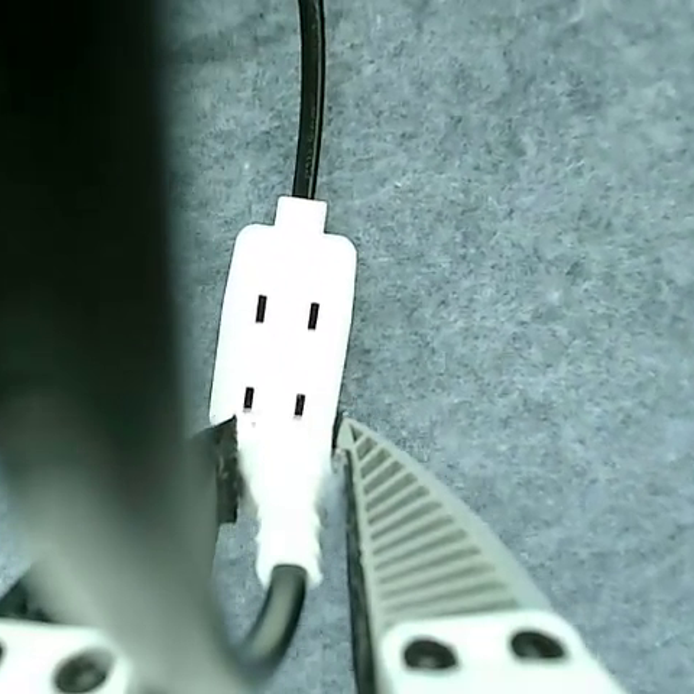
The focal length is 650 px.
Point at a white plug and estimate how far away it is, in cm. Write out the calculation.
Position in the image: (286, 317)
Edge pixels: (212, 383), (337, 398)
Apparent size = sqrt((337 - 212)**2 + (398 - 383)**2) = 126 px
True size ~ 2.9 cm
Distance = focal length * true size / apparent size = 650 * 2.9 / 126 = 15.0 cm
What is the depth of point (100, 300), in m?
0.17
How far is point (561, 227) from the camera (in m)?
0.16
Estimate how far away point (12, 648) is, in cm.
7.2
